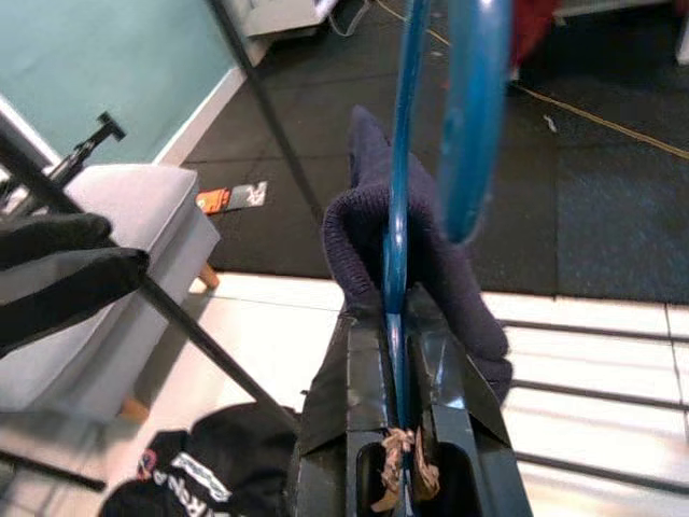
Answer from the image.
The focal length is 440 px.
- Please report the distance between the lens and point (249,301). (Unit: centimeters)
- Roughly 101.0 centimeters.
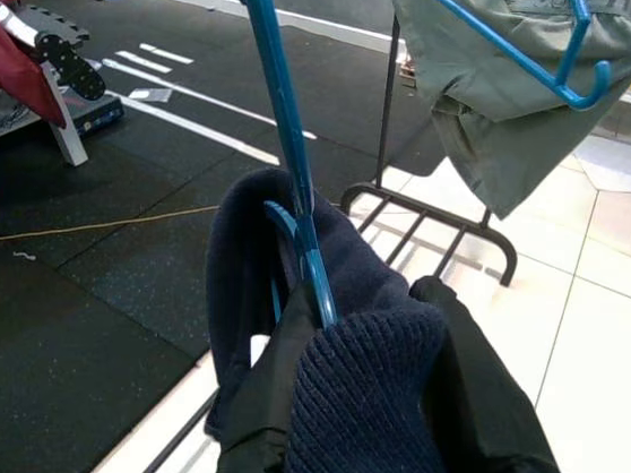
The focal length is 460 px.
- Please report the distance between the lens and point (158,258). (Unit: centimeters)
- Roughly 105.9 centimeters.
